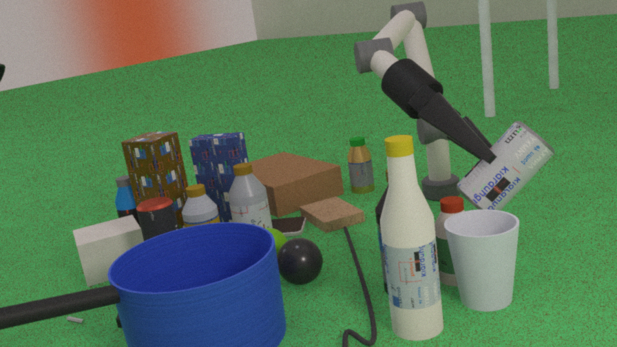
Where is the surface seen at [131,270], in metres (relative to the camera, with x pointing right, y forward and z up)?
(-0.225, 0.787, -0.123)

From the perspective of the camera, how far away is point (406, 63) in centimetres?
95.4

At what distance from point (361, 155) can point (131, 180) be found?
436 millimetres

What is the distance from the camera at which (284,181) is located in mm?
1172

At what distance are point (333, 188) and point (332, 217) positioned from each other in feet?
0.549

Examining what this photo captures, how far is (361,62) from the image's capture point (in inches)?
39.68

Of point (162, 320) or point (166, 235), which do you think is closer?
point (162, 320)

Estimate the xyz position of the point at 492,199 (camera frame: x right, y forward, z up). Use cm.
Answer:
(24.1, 80.7, -3.4)

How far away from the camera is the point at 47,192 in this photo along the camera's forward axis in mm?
1589

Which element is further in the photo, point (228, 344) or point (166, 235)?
point (166, 235)

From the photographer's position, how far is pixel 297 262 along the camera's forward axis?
84.4cm

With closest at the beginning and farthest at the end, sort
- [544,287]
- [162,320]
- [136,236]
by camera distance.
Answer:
1. [162,320]
2. [544,287]
3. [136,236]

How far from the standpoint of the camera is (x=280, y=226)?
1.091m

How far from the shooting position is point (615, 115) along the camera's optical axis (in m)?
1.529

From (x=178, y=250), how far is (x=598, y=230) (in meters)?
0.612

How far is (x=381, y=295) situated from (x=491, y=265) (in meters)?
0.164

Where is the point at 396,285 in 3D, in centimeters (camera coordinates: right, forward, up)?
(9.9, 69.4, -12.6)

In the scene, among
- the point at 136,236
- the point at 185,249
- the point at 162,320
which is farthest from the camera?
the point at 136,236

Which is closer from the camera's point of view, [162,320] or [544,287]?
[162,320]

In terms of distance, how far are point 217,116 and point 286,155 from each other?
1.015 m

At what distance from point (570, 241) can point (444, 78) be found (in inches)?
63.85

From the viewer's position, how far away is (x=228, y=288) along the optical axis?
26.14 inches

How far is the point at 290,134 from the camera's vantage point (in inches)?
72.55
